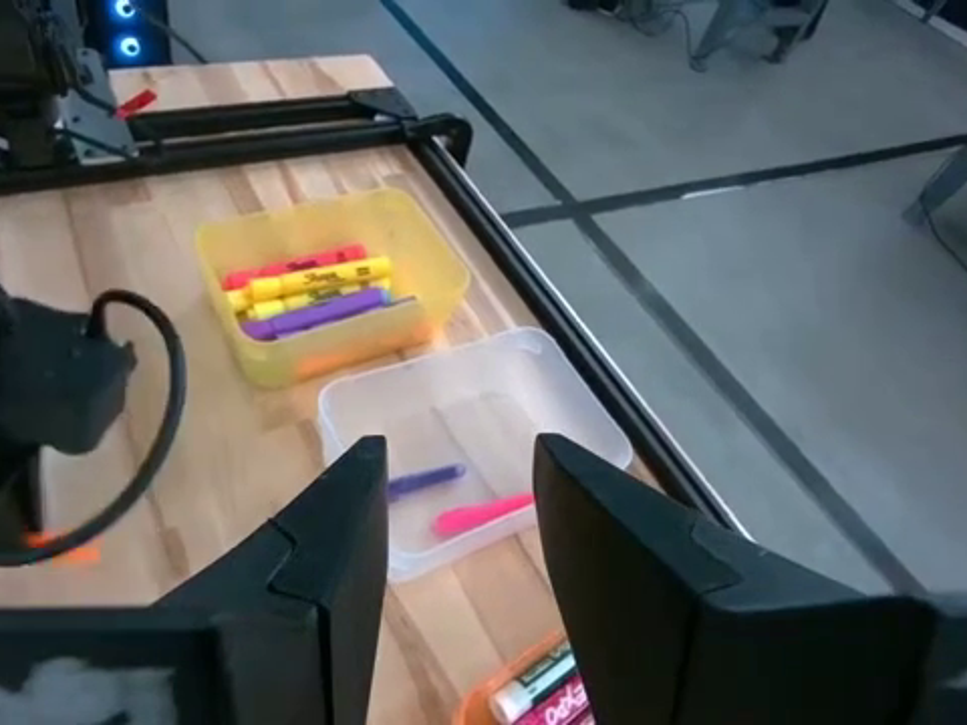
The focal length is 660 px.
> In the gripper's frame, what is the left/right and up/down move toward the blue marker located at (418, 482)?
0.3 inches left, then 7.4 inches down
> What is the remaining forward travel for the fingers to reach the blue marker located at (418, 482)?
12.1 inches
